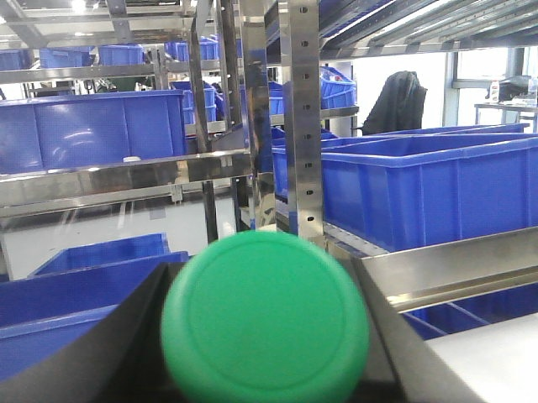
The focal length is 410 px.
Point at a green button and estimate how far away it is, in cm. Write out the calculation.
Position in the image: (266, 322)
Edge pixels: (162, 316), (366, 316)
Size in pixels = 366 - 162 = 204 px
Actual size: about 3.7 cm
Distance = focal length * actual size / size in pixels = 410 * 3.7 / 204 = 7.4 cm
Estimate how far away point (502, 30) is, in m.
1.43
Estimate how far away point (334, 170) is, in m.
0.87
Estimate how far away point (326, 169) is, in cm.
91.4
